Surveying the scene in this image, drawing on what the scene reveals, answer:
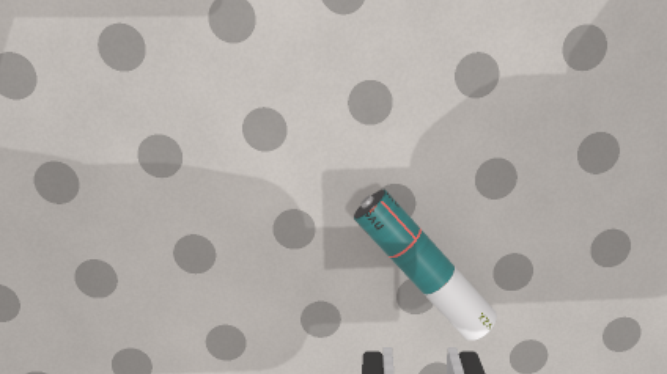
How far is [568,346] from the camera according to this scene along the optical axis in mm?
141

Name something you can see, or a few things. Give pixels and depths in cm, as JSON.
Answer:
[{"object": "battery", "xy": [425, 264], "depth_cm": 12.3}]

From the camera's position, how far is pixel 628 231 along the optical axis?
5.21 inches

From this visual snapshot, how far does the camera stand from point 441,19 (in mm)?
119

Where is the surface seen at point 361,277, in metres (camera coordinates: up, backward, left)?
(-0.023, -0.135, -0.007)

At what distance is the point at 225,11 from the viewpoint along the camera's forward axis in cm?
11.9

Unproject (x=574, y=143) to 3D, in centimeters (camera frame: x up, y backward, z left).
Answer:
(1.1, -12.7, -6.0)

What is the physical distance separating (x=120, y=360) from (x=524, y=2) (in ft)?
0.447

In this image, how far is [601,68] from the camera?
0.400ft

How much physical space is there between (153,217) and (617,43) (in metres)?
0.120

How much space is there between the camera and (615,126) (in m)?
0.125

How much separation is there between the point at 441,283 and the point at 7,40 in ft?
0.376

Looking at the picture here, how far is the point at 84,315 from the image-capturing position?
0.137 metres

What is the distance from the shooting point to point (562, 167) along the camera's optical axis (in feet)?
0.420
